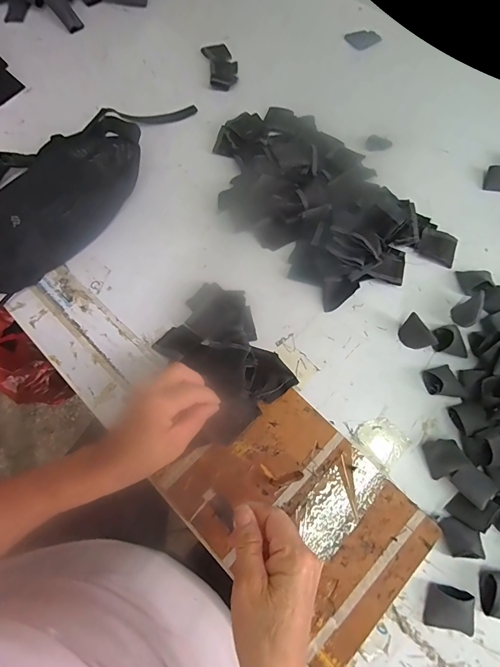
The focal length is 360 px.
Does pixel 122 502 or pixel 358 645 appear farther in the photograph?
pixel 122 502

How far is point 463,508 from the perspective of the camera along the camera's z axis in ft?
1.216

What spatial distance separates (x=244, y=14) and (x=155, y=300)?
0.640 metres

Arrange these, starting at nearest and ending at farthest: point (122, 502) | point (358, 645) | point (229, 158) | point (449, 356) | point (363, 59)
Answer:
1. point (358, 645)
2. point (449, 356)
3. point (122, 502)
4. point (229, 158)
5. point (363, 59)

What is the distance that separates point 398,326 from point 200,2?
0.765 meters

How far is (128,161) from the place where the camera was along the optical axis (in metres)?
0.485

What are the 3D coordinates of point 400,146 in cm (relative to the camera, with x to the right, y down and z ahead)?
(24.0, -29.6, 56.5)

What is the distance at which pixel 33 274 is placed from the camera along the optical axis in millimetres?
471

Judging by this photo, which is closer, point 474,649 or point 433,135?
point 474,649

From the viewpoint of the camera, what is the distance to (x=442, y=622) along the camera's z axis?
0.339 m

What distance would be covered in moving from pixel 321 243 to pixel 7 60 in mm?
701

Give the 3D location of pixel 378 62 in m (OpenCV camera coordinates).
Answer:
(0.235, -0.497, 0.651)

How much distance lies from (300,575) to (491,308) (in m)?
0.397

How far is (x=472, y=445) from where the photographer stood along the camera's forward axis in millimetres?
383

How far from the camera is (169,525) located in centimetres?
50.9

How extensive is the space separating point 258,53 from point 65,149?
395 millimetres

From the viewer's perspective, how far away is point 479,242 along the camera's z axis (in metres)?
0.501

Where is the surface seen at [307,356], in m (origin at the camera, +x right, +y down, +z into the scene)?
(0.072, 0.029, 0.444)

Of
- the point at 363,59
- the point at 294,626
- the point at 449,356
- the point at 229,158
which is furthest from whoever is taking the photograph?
the point at 363,59

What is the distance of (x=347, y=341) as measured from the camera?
17.75 inches

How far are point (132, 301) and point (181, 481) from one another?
0.783ft

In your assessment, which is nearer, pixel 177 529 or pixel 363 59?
pixel 177 529

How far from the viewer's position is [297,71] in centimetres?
64.0
